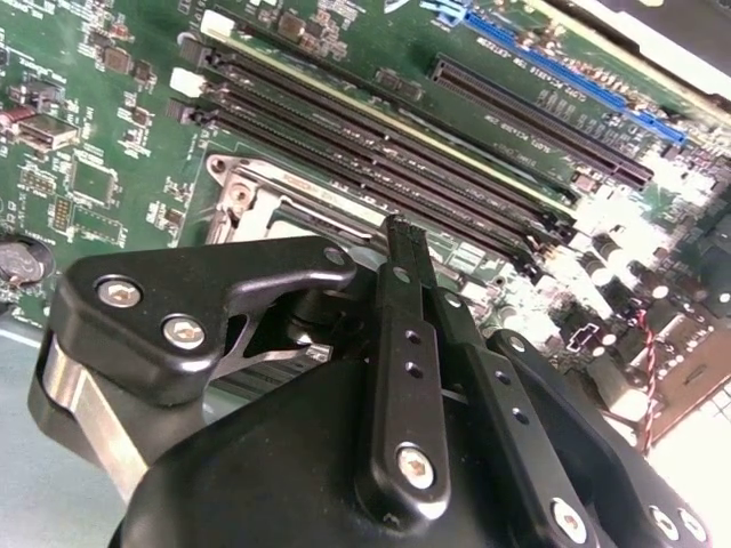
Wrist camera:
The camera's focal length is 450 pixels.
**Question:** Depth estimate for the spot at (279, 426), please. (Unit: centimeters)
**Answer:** 7 cm

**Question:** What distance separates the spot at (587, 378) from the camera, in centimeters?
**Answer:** 21 cm

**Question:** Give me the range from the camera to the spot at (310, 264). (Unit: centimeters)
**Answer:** 11 cm

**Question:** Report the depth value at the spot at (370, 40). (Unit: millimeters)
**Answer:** 154 mm

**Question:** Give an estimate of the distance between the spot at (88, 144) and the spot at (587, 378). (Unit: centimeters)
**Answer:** 24 cm

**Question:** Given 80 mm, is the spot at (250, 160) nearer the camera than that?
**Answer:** no

